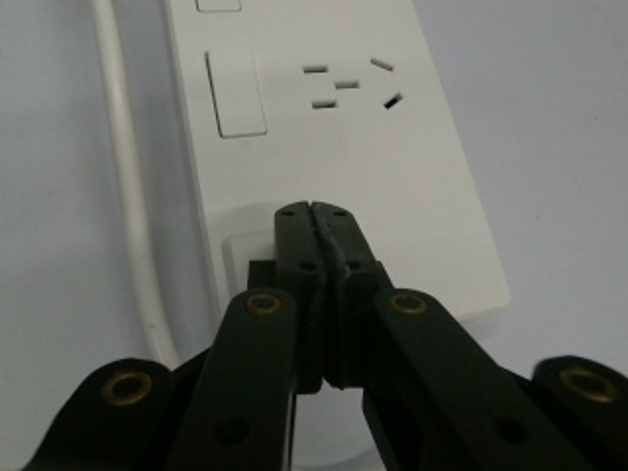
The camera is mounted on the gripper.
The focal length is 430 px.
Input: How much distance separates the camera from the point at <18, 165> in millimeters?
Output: In camera coordinates, the point at <18, 165> has a depth of 125 mm.
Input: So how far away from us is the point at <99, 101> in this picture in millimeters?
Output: The depth of the point at <99, 101> is 137 mm.
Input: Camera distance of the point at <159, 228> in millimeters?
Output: The depth of the point at <159, 228> is 131 mm.
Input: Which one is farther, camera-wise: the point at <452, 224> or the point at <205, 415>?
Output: When the point at <452, 224> and the point at <205, 415> are compared by camera distance, the farther is the point at <452, 224>.
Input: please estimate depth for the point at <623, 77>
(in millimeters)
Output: From the lens, the point at <623, 77> is about 207 mm away.
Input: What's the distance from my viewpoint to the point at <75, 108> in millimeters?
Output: Relative to the camera, the point at <75, 108> sits at a depth of 134 mm.
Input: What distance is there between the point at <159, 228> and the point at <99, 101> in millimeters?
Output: The straight-line distance between the point at <159, 228> and the point at <99, 101> is 50 mm.
